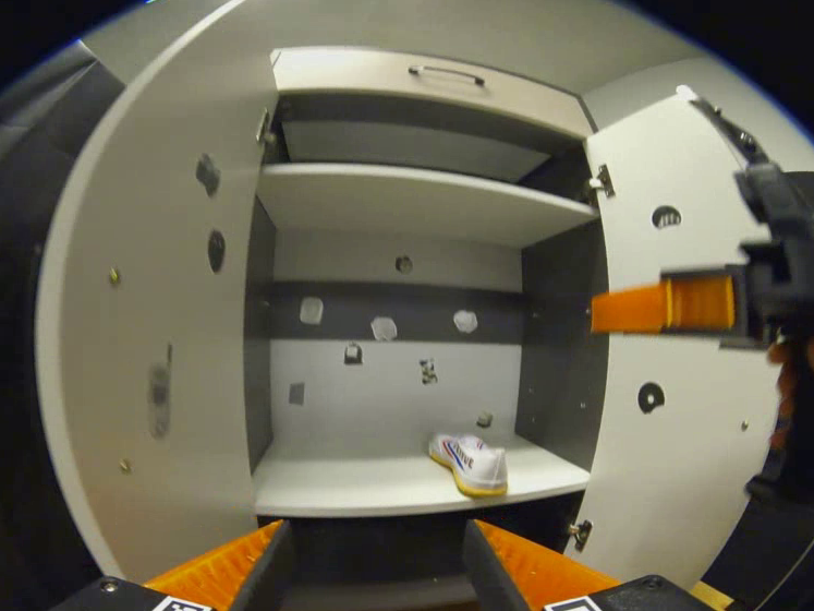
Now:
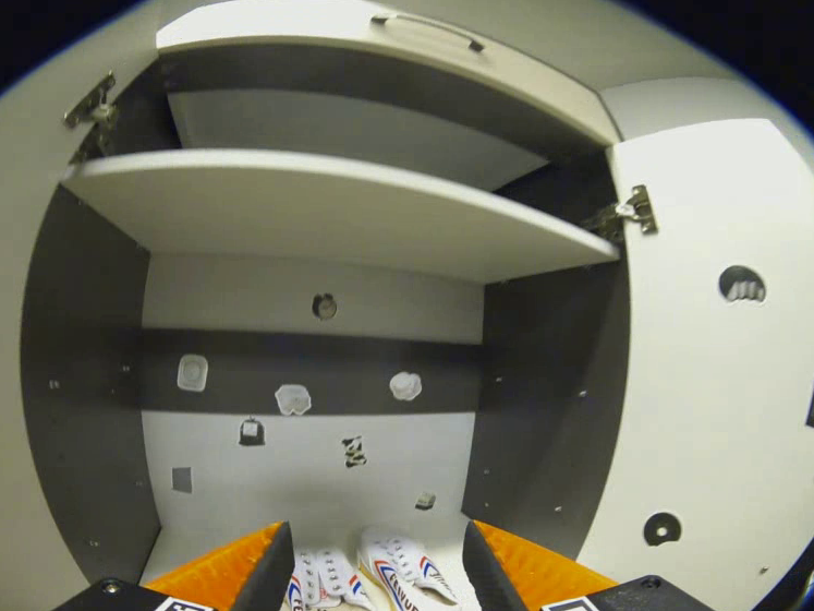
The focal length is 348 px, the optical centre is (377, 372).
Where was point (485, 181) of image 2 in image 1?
[514, 169]
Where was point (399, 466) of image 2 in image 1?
[463, 383]
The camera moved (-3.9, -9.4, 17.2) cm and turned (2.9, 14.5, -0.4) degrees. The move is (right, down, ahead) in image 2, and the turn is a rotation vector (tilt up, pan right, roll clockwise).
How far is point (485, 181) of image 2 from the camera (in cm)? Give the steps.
Same point in image 1: (514, 169)
Lens distortion: too large to triangulate
Depth by eye ≈ 43.5 cm
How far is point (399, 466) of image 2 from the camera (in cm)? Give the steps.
Same point in image 1: (463, 383)
Lens distortion: too large to triangulate
Depth by eye ≈ 50.3 cm
